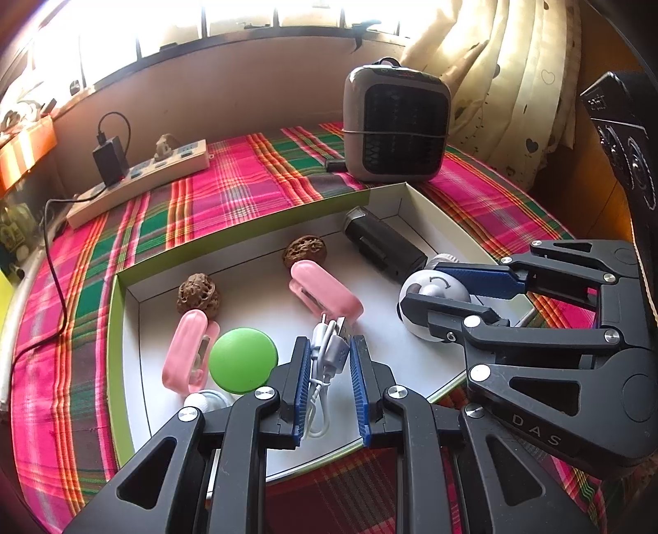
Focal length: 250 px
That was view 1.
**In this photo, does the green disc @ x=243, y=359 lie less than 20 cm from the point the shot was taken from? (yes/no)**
Yes

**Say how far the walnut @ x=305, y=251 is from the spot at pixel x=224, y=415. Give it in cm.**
About 11.1 cm

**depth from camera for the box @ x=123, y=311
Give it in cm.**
About 12.6 cm

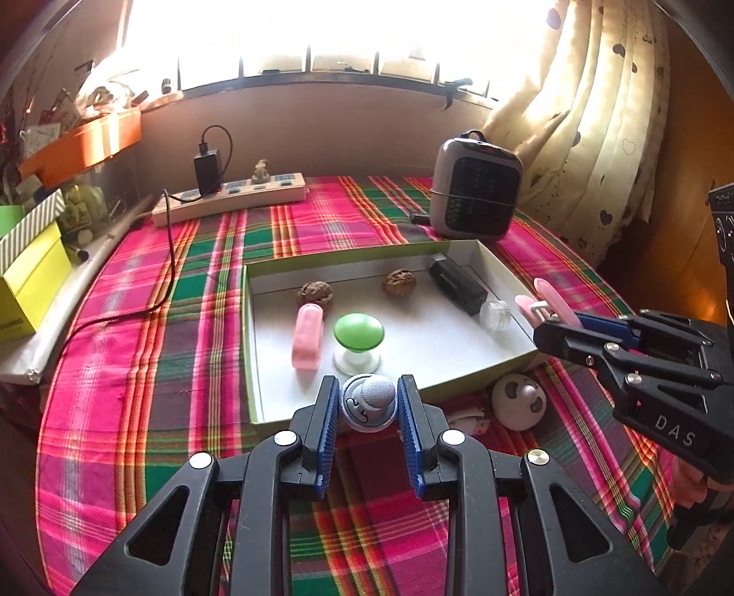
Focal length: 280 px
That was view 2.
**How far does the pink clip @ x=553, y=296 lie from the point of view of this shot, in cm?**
About 13.0 cm

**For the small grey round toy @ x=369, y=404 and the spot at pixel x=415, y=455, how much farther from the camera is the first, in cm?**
About 2.5 cm

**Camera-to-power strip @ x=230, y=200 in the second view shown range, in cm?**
About 36.5 cm

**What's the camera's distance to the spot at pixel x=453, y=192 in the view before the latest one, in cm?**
About 26.9 cm

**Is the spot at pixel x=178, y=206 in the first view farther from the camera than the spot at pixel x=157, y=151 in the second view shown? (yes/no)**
No

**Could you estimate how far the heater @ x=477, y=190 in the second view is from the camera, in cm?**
About 30.4 cm

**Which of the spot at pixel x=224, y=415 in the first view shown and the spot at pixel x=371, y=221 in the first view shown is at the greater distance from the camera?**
The spot at pixel x=371, y=221 in the first view shown

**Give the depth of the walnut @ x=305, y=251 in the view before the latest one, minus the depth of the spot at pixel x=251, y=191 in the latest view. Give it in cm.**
-21.2 cm

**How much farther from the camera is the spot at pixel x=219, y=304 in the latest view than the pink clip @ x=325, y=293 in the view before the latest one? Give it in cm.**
9.6 cm

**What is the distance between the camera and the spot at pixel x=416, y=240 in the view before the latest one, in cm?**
About 20.2 cm

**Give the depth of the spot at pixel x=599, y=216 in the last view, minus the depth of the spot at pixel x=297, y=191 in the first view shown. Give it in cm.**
38.2 cm

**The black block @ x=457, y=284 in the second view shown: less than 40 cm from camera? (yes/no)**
Yes

